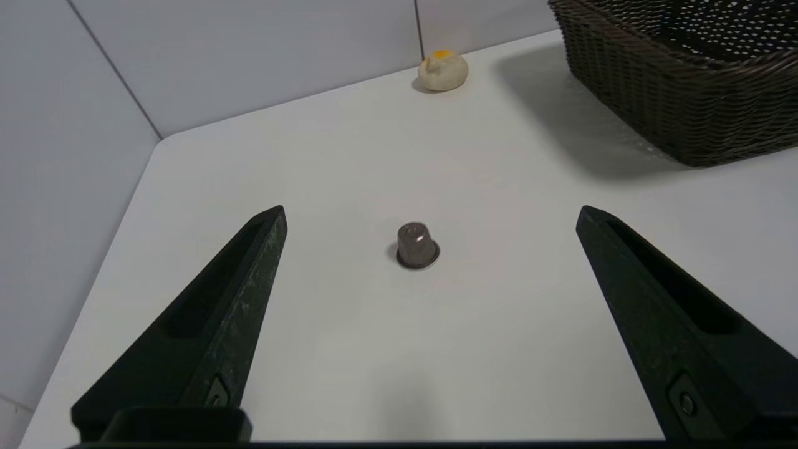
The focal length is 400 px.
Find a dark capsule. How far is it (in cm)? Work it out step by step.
Location: (417, 245)
Endpoints: (418, 222), (418, 269)
Size in pixels = 269 - 222 = 47 px
Physical size ≈ 3.8 cm
Distance = focal length * physical size / size in pixels = 400 * 3.8 / 47 = 32.3 cm
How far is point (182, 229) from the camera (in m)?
0.414
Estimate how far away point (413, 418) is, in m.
0.240
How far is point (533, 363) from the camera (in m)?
0.249
